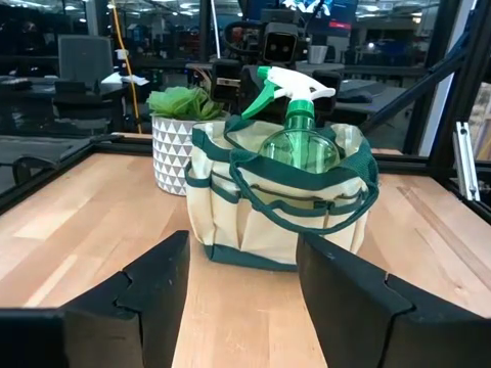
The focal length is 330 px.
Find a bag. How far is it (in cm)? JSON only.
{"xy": [260, 200], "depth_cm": 30.6}
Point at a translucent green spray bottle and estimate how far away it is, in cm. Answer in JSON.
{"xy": [296, 146], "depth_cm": 32.0}
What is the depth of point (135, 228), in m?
0.452
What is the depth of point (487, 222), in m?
0.506
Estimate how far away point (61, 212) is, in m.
0.488
